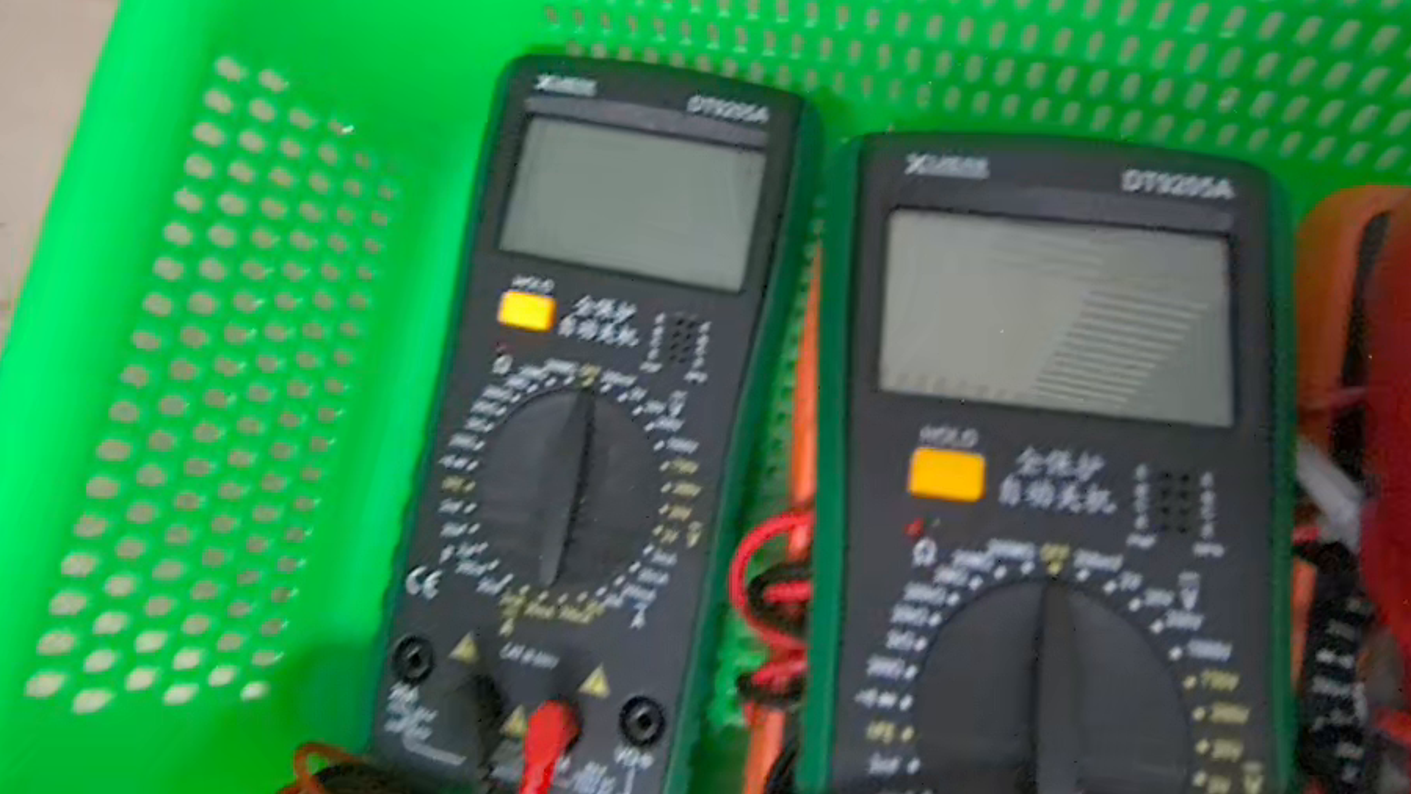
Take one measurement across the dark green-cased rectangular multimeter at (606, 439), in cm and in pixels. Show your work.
Actual size ≈ 7.7 cm
Endpoints: (438, 404), (748, 469)
Apparent size = √((748 − 438)² + (469 − 404)²) = 317 px
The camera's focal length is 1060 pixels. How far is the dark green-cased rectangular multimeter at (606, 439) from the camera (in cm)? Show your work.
Depth = focal length × actual size ÷ apparent size = 1060 × 7.7 ÷ 317 = 25.7 cm
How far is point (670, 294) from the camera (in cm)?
25.8
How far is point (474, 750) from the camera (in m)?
0.235
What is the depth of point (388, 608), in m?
0.253
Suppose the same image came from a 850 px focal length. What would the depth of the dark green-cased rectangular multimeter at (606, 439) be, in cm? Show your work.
Depth = focal length × actual size ÷ apparent size = 850 × 7.7 ÷ 317 = 20.6 cm
